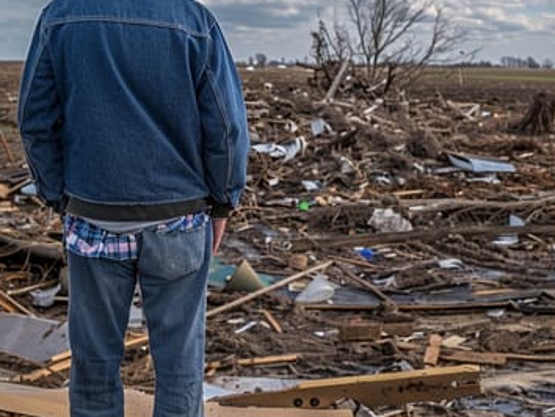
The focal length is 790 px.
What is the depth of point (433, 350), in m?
5.830
